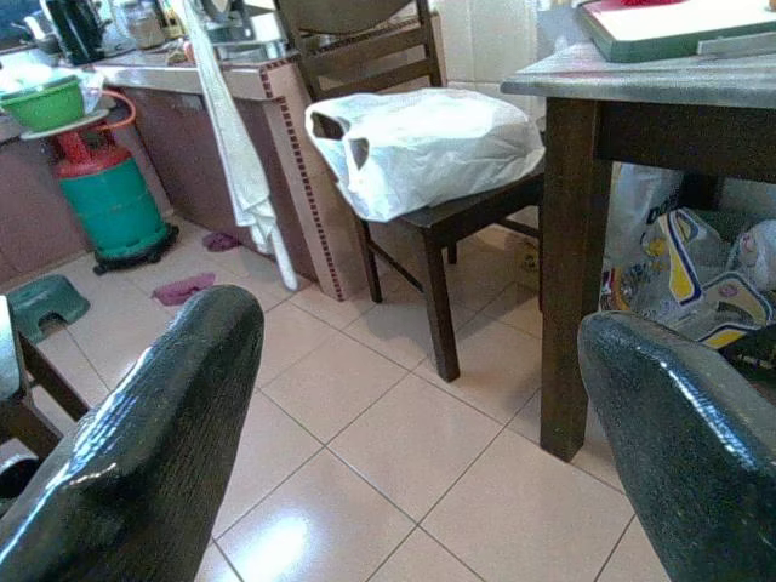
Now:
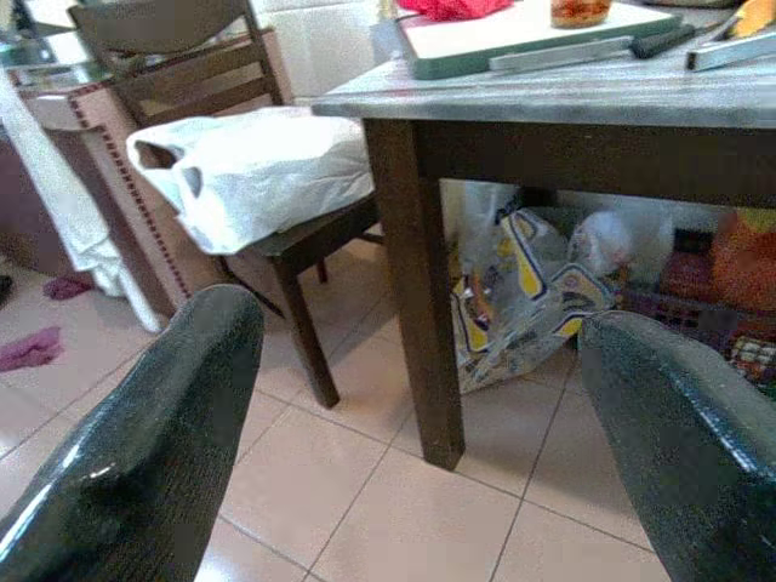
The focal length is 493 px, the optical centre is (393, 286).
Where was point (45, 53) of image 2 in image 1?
[248, 32]
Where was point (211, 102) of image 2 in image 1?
[378, 80]
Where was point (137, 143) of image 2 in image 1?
[313, 114]
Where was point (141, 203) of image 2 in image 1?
[303, 169]
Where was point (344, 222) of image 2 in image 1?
[492, 204]
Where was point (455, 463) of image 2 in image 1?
[572, 455]
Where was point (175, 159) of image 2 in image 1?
[341, 131]
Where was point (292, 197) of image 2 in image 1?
[449, 173]
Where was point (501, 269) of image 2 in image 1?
[648, 269]
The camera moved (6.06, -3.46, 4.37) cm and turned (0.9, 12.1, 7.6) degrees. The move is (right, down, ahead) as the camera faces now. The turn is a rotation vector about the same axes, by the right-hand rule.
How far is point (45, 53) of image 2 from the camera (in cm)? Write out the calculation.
In image 1: (248, 32)
Lens distortion: small
With the camera's turn undone = (248, 32) rotated by (-0.9, -12.1, -7.6) degrees = (91, 48)
Disparity in x = 91 - 45 = 46 px
Pixels from centre = 91 - 393 = -302 px
Depth = (focal length * move right - pixels from centre * move ahead) / disparity = (493 * 6.06 - (-302) * 4.37) / 46 = (2987.58 - (-1319.74)) / 46 = 4307.32 / 46 = 93.6 cm
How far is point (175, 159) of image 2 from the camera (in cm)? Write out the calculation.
In image 1: (341, 131)
Lens distortion: small
With the camera's turn undone = (341, 131) rotated by (-0.9, -12.1, -7.6) degrees = (212, 148)
Disparity in x = 212 - 175 = 37 px
Pixels from centre = 212 - 393 = -181 px
Depth = (focal length * move right - pixels from centre * move ahead) / disparity = (493 * 6.06 - (-181) * 4.37) / 37 = (2987.58 - (-790.97)) / 37 = 3778.55 / 37 = 102.1 cm
